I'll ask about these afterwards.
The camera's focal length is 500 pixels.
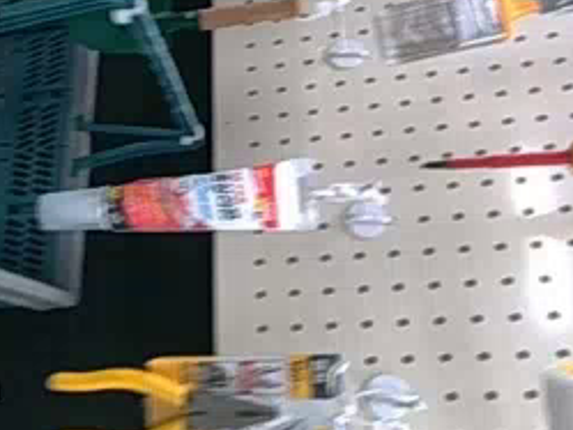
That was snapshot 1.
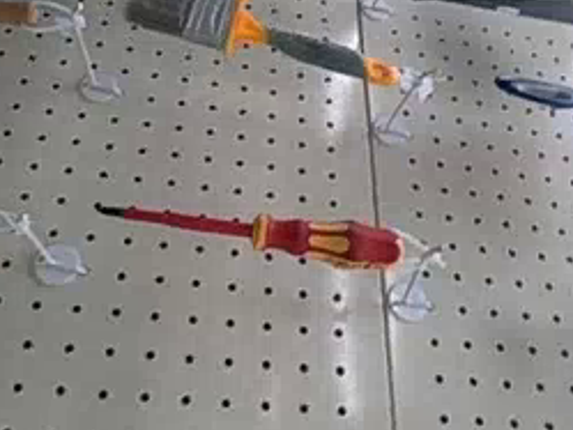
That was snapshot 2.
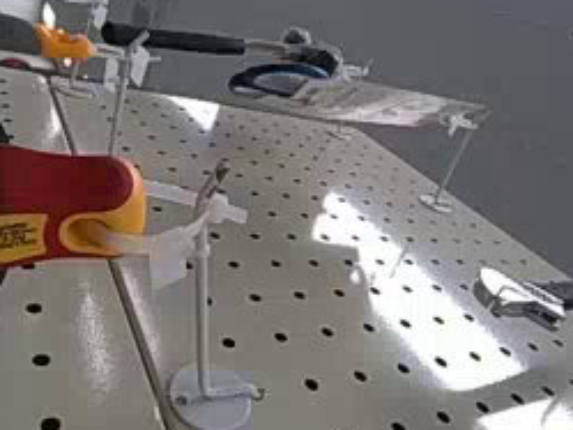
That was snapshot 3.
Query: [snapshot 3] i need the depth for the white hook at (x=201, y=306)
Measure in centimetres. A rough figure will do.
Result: 17 centimetres
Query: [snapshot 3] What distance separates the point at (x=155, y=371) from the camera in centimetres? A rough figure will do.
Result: 20 centimetres
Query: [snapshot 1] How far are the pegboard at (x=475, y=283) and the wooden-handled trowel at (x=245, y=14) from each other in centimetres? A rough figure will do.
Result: 30 centimetres
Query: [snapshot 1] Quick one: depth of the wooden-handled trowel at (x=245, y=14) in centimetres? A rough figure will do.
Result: 43 centimetres
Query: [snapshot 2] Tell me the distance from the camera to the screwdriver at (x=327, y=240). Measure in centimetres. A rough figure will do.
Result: 33 centimetres
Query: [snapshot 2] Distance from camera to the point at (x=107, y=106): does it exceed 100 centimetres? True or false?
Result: false
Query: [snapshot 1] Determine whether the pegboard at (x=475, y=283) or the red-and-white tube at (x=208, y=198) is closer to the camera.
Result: the red-and-white tube
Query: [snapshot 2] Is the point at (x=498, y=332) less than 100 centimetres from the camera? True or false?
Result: true
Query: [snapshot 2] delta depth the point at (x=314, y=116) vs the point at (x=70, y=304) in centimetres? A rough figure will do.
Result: 13 centimetres
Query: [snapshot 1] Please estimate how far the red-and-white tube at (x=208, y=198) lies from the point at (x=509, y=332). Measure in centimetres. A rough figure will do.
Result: 26 centimetres
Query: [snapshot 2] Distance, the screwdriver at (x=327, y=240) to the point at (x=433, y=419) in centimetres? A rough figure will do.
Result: 18 centimetres
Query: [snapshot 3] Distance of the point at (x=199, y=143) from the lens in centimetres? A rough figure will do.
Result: 43 centimetres
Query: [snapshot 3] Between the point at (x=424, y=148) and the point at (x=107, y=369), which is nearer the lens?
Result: the point at (x=107, y=369)
